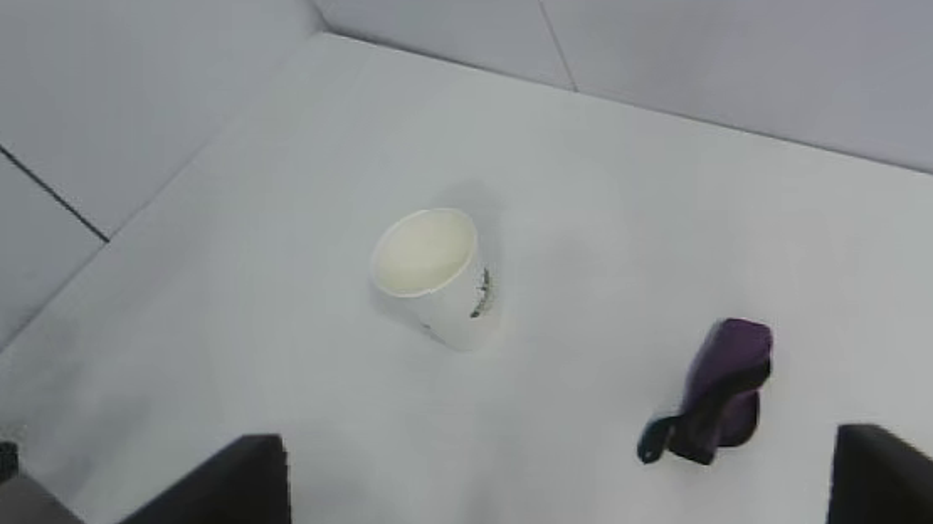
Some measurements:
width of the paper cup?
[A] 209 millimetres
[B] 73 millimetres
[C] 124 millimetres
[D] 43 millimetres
B

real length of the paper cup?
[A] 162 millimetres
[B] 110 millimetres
B

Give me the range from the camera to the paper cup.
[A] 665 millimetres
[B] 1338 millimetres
A

